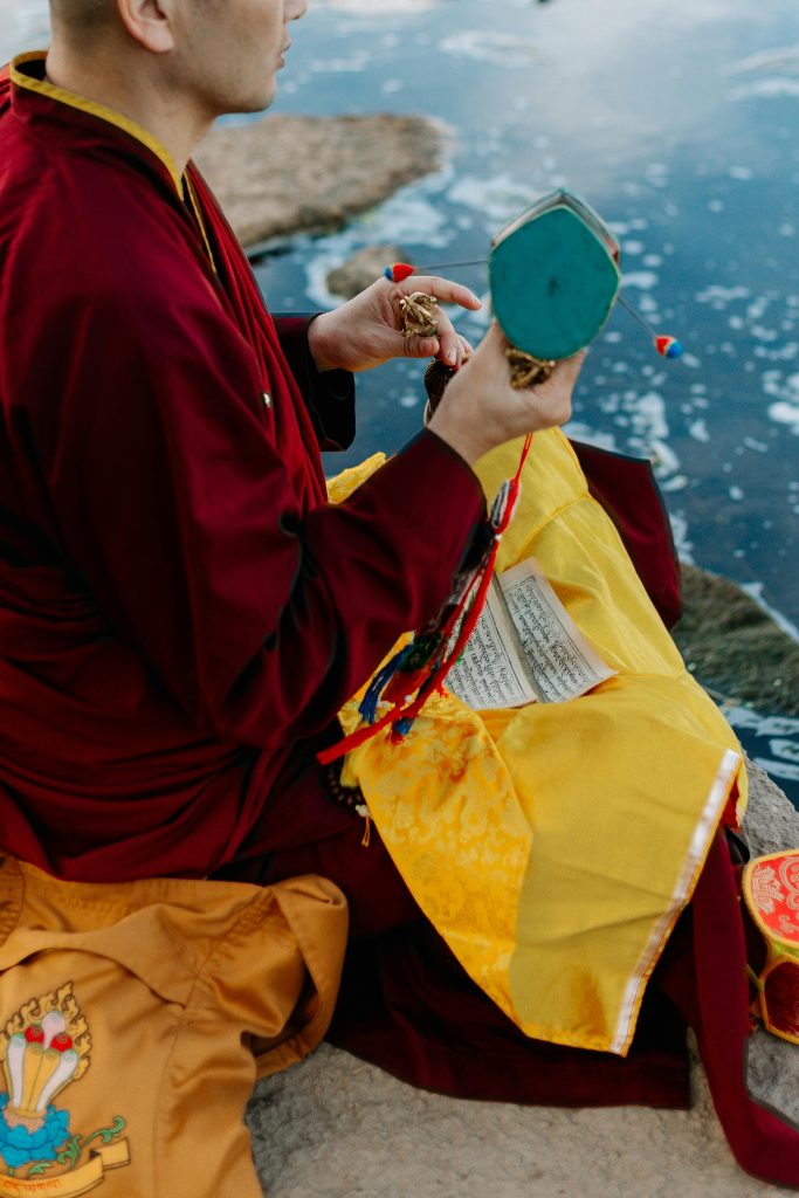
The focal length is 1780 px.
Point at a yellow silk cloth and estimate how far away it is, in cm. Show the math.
Location: (560, 789)
Opposite edges: (556, 1038), (565, 439)
Size in pixels = √((565 − 556)² + (1038 − 439)²) = 599 px
Actual size ≈ 55.0 cm
Depth = focal length × actual size / size in pixels = 1780 × 55.0 / 599 = 163.4 cm
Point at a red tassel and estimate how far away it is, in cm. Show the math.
Location: (446, 666)
Opposite edges: (329, 764), (532, 439)
Size in pixels = √((532 − 329)² + (764 − 439)²) = 383 px
Actual size ≈ 35.9 cm
Depth = focal length × actual size / size in pixels = 1780 × 35.9 / 383 = 166.8 cm
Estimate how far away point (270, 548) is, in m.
1.454
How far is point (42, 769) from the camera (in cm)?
160.0
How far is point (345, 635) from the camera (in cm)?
149.3
